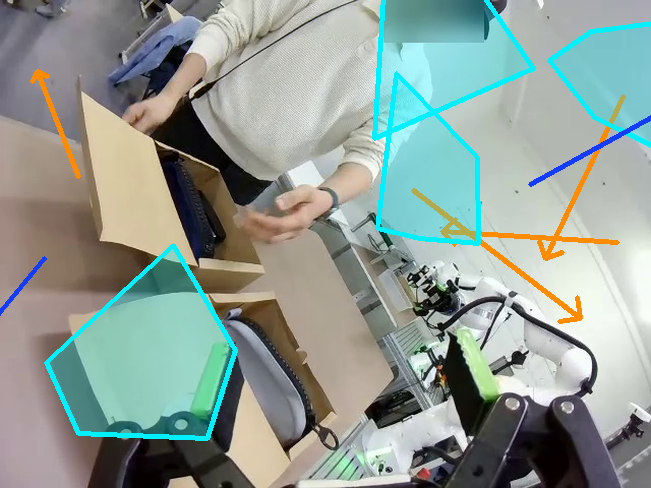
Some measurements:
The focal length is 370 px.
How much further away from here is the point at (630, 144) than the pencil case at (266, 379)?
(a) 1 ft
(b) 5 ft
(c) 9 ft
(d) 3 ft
(b)

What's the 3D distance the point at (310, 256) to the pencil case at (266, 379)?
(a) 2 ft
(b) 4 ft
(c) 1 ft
(a)

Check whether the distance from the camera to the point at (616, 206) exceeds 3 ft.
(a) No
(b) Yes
(b)

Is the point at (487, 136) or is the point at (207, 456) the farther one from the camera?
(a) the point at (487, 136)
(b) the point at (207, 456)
(a)

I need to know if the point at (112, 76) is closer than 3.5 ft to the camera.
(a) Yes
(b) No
(b)

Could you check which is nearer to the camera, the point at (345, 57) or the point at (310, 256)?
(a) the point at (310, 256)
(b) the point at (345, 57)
(b)

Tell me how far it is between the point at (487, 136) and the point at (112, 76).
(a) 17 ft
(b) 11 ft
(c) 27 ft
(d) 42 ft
(b)

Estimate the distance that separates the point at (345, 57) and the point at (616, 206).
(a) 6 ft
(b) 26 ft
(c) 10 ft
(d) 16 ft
(c)

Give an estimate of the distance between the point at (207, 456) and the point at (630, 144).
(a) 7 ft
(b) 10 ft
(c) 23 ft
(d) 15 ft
(b)

